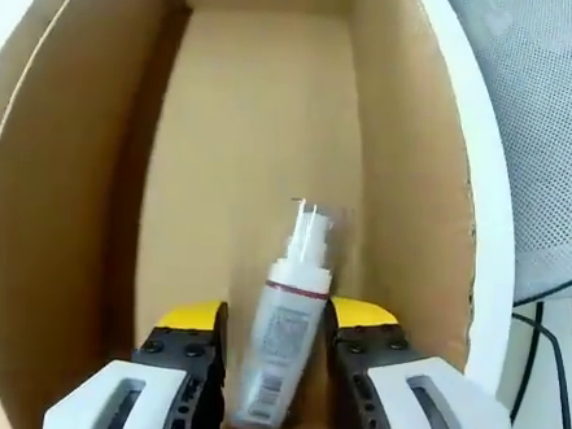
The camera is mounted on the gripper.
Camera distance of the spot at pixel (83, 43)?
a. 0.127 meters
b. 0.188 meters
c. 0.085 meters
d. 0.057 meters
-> c.
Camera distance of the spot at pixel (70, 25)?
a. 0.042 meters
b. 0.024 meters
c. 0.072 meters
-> c.
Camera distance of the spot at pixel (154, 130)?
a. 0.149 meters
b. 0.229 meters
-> a.
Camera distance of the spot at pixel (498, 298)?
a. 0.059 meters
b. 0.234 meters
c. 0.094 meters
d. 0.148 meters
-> d.
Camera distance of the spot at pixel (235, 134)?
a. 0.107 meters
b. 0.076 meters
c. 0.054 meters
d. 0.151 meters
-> d.
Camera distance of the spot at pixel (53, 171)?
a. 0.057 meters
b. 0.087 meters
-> b.
